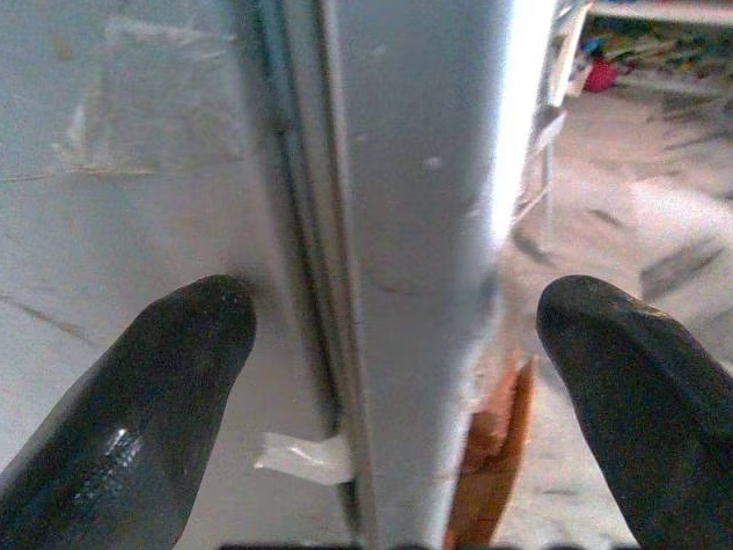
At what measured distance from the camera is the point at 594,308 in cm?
8.3

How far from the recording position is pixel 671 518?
6.4 cm

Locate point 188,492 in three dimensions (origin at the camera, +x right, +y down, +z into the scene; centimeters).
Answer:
(-2.7, 3.2, 7.0)

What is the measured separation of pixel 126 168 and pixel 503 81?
0.213 feet

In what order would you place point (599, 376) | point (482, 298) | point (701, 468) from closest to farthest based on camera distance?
point (701, 468) < point (599, 376) < point (482, 298)

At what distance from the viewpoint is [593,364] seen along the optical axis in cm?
8.1

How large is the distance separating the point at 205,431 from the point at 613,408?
6.5cm

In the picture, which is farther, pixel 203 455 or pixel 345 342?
pixel 345 342

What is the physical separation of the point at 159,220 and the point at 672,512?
0.097 metres

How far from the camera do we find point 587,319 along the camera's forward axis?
0.275 ft

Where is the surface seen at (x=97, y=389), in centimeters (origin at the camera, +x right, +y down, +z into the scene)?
(-3.5, 1.5, 6.2)

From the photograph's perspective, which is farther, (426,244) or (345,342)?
(345,342)

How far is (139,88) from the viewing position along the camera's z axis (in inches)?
2.78

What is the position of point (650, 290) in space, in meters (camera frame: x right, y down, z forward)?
(0.661, 0.035, 1.088)

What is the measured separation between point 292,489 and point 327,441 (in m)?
0.036

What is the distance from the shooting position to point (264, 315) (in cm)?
10.1

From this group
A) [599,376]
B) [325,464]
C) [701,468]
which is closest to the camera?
[701,468]

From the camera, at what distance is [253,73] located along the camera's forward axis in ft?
0.227

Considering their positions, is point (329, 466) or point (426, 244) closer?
point (426, 244)

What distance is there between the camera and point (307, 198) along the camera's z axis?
8.6cm

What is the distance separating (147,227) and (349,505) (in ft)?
0.419

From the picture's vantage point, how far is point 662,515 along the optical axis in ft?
0.217

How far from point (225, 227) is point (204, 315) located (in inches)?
0.75
